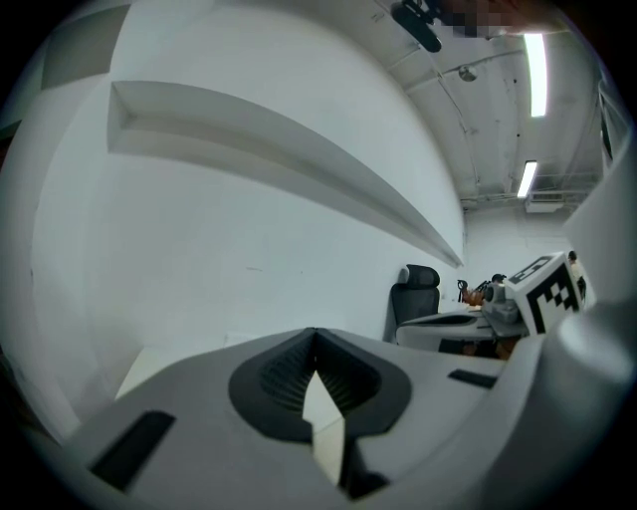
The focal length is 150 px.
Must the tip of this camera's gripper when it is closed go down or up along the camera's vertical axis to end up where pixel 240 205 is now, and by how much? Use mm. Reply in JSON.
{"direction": "up", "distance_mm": 204}

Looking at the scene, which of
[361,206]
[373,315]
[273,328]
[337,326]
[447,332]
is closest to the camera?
[447,332]

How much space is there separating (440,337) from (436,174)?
1765 millimetres

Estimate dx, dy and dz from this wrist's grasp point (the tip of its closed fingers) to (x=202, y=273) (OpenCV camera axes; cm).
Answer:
(-33.8, 0.1, 25.5)

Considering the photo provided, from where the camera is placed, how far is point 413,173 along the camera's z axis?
791 millimetres

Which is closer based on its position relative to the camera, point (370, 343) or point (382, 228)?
point (370, 343)

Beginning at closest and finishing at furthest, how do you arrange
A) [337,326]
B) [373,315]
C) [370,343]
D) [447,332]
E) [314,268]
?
[370,343]
[447,332]
[314,268]
[337,326]
[373,315]

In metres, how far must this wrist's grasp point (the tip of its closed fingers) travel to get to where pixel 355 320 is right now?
0.70

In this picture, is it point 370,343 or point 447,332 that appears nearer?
point 370,343

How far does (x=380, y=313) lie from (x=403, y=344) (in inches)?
32.15

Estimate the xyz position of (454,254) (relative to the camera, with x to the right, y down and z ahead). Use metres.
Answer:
(2.125, 0.000, 1.872)

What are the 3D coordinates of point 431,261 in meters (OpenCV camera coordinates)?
(1.252, 0.077, 1.432)

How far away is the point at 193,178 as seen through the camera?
1.094ft

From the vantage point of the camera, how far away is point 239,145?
15.62 inches

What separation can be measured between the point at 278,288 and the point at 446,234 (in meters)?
1.76

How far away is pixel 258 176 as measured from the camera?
1.454 ft

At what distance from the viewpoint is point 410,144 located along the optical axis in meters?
0.81

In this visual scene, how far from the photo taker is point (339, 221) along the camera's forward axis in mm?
644

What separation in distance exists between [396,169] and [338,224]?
432 mm

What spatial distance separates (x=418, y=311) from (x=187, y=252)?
50.75 inches

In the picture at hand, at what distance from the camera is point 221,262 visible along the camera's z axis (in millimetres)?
395

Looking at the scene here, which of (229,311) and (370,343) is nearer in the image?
(370,343)

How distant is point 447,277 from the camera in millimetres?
2047

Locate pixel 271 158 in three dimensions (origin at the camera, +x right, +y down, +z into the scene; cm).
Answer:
(-16.5, -33.5, 46.1)

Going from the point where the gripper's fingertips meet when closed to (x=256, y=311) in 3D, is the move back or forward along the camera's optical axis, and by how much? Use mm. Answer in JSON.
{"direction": "forward", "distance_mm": 344}

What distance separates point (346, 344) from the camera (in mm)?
81

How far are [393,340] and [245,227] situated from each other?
1236 mm
